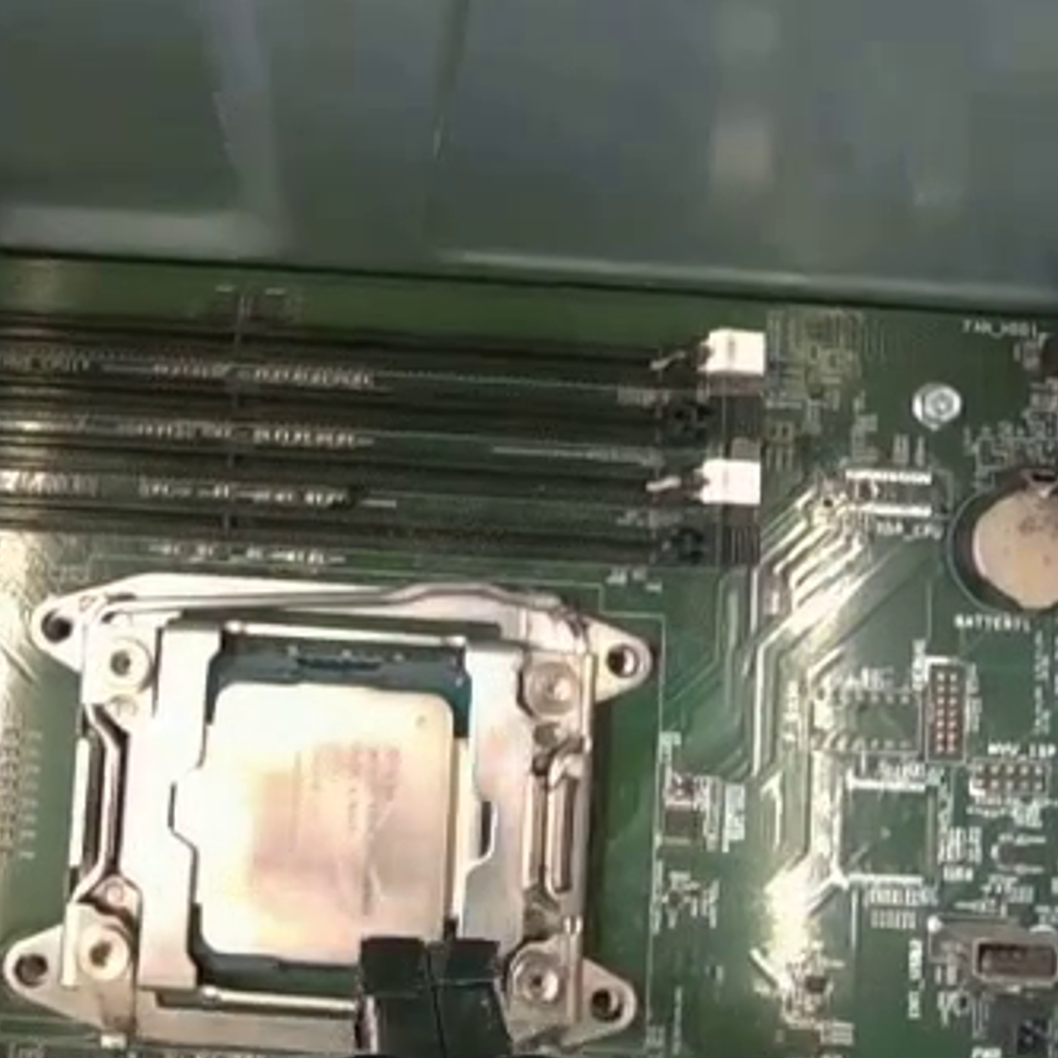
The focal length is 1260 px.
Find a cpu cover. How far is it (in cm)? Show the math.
Location: (562, 787)
Edges: (75, 802), (588, 826)
Apparent size = √((588 - 75)² + (826 - 802)²) = 514 px
Physical size ≈ 8.3 cm
Distance = focal length × physical size / apparent size = 1260 × 8.3 / 514 = 20.3 cm
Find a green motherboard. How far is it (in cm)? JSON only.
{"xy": [894, 787], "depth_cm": 20.8}
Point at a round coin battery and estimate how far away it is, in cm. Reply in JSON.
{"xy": [1021, 546], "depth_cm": 20.5}
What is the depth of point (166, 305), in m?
0.21
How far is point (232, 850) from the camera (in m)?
0.20
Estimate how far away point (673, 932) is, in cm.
20.6
